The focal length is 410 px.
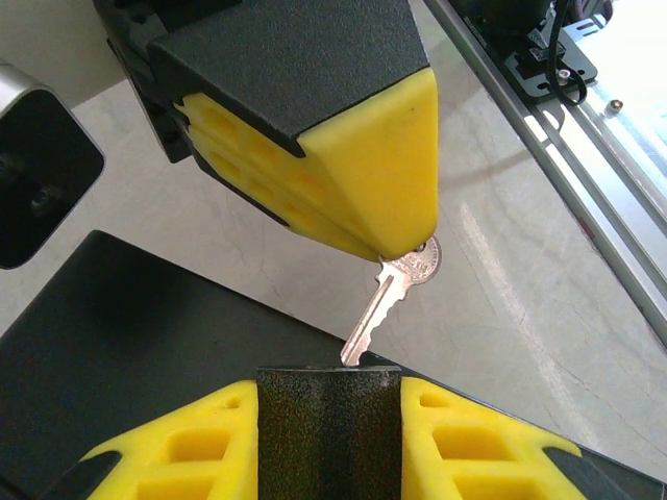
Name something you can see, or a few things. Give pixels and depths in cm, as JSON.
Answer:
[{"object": "key", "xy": [391, 297], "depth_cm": 9.7}, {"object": "padlock", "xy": [328, 432], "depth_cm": 8.5}, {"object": "aluminium rail", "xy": [563, 156], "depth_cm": 34.5}]

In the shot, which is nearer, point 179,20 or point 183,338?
point 179,20

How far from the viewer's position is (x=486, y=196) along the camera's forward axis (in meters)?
0.338

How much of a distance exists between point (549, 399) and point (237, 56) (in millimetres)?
292

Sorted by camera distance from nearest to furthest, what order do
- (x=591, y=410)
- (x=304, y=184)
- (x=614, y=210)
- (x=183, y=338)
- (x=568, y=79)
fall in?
(x=304, y=184) → (x=183, y=338) → (x=591, y=410) → (x=614, y=210) → (x=568, y=79)

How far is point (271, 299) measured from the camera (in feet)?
1.055

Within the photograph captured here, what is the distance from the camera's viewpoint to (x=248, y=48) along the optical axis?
8.0cm

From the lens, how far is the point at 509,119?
36.6 centimetres

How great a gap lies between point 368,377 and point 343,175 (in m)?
0.042

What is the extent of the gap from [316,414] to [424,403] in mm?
22

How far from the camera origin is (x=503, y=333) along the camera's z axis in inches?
11.59

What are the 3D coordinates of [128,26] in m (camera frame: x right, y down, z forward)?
(-0.041, -0.047, 0.084)

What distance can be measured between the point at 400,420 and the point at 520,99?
37.3 cm

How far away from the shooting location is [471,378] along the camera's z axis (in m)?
0.285

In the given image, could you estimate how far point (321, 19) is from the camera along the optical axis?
84 millimetres

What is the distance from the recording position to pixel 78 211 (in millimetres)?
373

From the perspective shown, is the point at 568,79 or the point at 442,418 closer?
the point at 442,418

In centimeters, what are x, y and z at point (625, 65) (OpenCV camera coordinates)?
(27.5, -17.2, 37.4)
